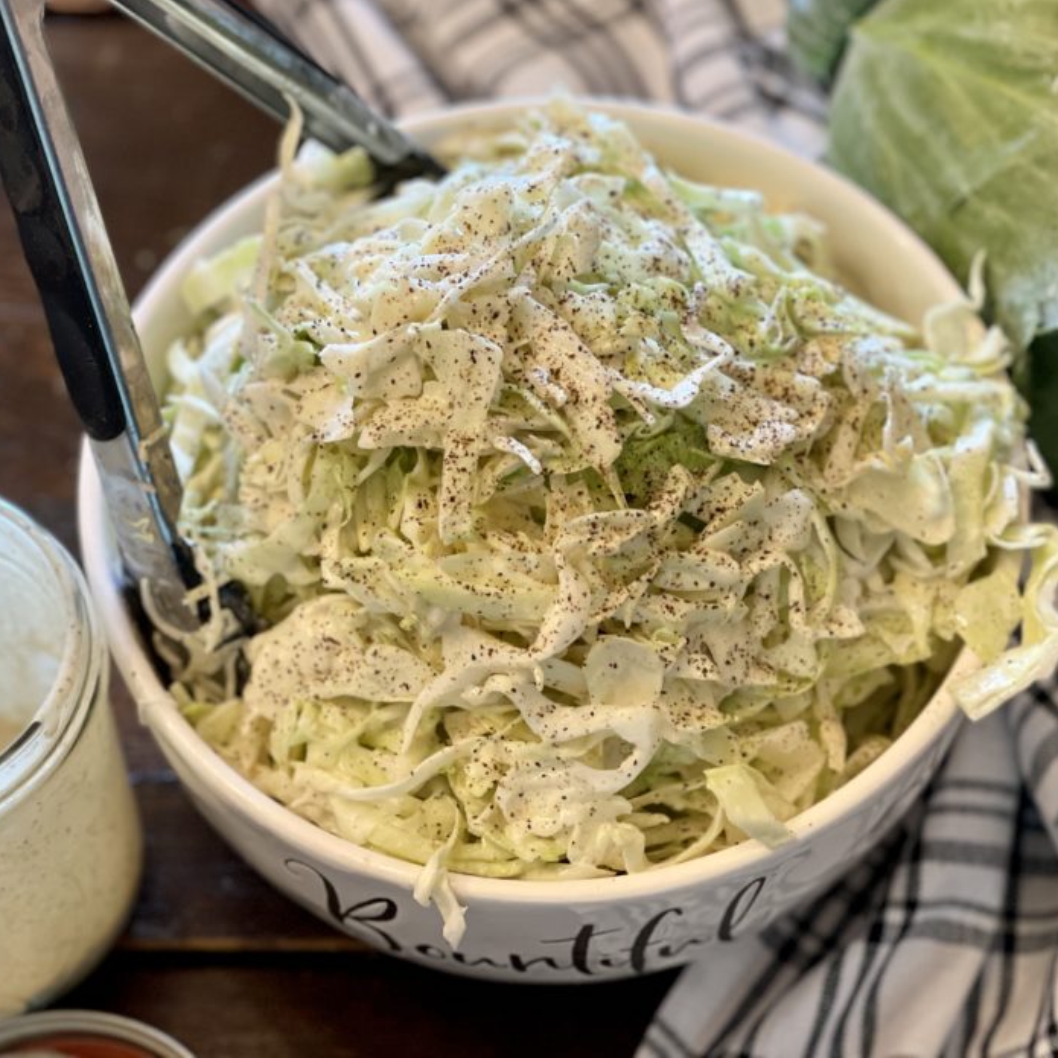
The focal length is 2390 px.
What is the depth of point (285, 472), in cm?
57.4
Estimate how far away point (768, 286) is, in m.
0.610
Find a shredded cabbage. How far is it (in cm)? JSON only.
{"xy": [585, 512], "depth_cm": 55.9}
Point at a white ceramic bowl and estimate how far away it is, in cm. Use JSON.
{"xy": [553, 908], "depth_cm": 54.6}
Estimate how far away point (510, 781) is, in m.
0.554
